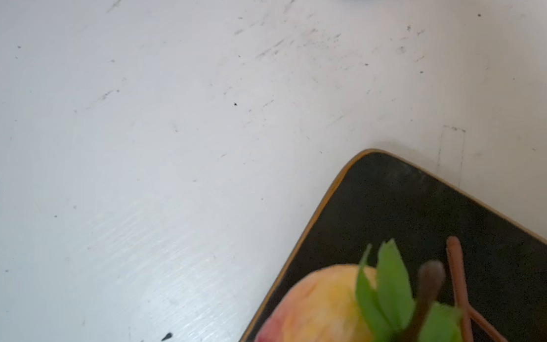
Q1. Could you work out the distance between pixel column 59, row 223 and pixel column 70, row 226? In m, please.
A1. approx 0.006 m

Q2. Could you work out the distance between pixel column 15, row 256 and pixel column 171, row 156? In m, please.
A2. approx 0.088 m

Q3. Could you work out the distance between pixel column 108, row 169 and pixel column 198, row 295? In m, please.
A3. approx 0.080 m

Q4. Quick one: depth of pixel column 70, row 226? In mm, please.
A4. 196 mm.

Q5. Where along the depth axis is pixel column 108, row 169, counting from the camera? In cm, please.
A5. Somewhere near 19.8 cm.

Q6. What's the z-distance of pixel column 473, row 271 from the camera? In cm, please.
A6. About 12.9 cm from the camera.

